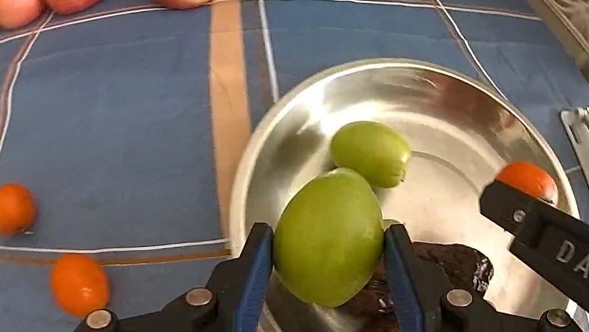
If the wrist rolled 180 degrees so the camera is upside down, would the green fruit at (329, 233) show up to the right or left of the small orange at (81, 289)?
left
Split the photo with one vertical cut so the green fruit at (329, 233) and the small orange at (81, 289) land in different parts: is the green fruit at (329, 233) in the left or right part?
right
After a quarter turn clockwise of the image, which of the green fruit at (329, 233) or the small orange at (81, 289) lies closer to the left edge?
the small orange
